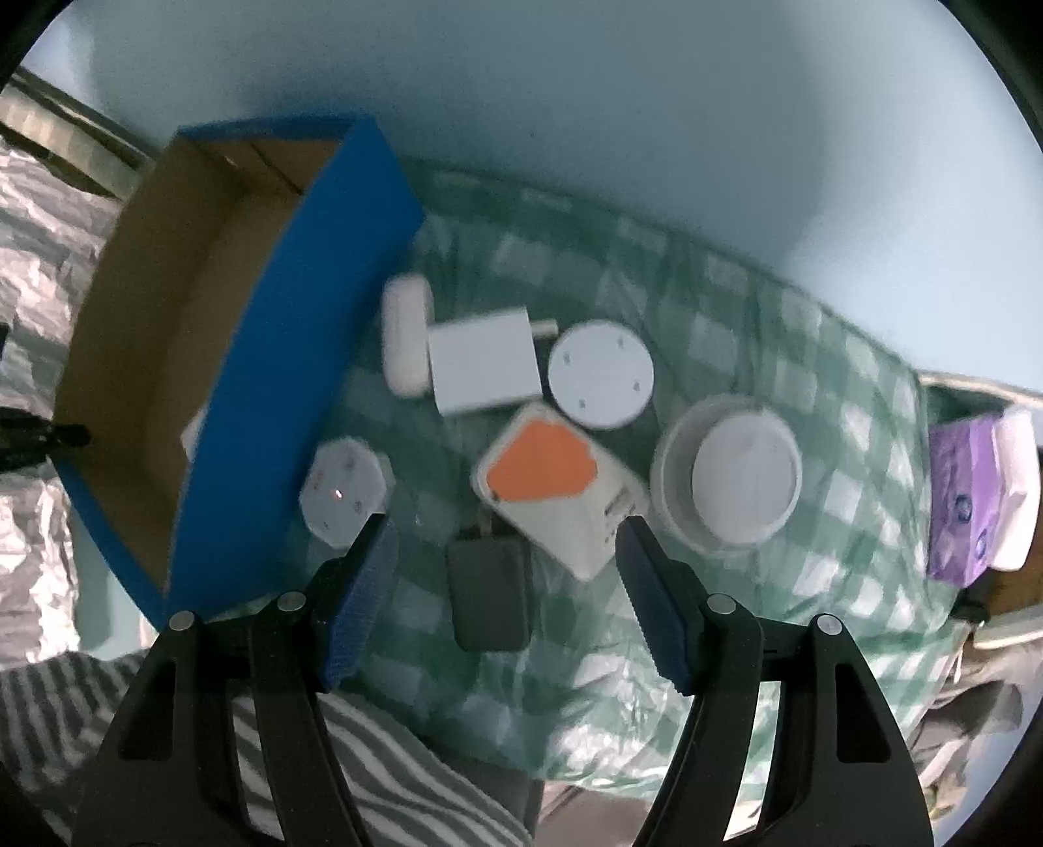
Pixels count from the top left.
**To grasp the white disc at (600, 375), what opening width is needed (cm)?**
I'd estimate 5.9 centimeters.

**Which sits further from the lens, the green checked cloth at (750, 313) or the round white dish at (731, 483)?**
The farther one is the green checked cloth.

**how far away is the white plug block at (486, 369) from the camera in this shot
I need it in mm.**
The depth is 216 millimeters.

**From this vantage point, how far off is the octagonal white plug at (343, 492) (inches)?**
Somewhere near 8.8 inches.

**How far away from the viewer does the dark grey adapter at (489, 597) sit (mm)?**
Close to 197 millimeters.

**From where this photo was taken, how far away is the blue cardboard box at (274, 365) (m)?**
Somewhere near 0.173 meters.

